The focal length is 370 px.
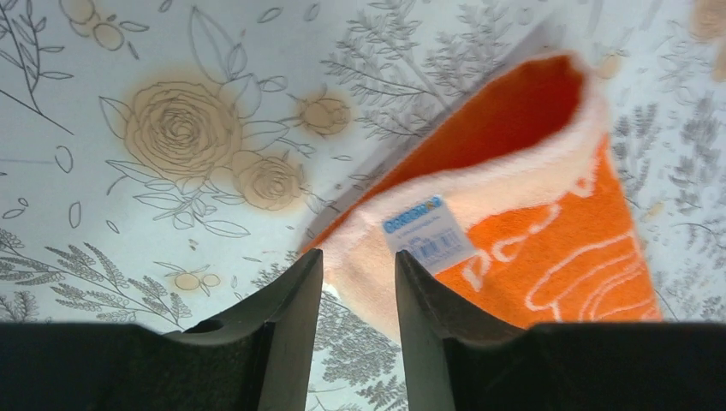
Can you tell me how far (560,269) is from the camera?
254 mm

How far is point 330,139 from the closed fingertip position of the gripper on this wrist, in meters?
0.053

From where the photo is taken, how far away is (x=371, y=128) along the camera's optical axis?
164mm

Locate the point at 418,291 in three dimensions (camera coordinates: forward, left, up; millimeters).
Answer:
(98, -14, -22)

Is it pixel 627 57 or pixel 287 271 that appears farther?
pixel 627 57

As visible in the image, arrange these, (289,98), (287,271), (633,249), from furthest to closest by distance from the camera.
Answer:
(633,249) → (289,98) → (287,271)

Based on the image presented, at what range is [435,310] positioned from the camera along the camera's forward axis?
8.5 cm

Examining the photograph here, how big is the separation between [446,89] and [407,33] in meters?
0.031

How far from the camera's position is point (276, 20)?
0.427ft

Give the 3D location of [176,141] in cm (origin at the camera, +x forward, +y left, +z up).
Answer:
(14.3, 7.3, 2.6)

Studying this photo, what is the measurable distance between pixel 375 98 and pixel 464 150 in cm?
5.0

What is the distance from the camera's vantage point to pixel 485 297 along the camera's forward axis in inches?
9.52

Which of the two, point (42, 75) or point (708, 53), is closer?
point (42, 75)

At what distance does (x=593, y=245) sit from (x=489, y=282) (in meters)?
0.082

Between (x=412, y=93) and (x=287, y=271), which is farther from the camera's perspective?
(x=412, y=93)

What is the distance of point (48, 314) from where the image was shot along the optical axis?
6.61 inches

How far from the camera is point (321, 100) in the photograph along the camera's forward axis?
0.494 feet

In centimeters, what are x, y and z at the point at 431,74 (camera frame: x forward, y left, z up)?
(15.8, -2.9, 5.8)

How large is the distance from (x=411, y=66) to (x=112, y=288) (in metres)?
0.169

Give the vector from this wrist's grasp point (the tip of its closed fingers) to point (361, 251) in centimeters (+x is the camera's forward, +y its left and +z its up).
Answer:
(3.7, -0.1, -0.2)

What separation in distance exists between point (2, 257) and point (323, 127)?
14.0cm

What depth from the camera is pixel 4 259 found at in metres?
0.148

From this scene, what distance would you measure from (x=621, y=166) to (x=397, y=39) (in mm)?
174

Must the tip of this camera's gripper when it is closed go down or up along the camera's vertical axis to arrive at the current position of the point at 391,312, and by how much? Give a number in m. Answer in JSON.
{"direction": "down", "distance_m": 0.043}

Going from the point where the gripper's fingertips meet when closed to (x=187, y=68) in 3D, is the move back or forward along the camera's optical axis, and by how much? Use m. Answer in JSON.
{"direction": "back", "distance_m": 0.019}

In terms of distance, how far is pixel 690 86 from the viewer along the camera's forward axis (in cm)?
20.8

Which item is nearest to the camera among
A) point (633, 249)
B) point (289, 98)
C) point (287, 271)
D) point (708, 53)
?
point (287, 271)
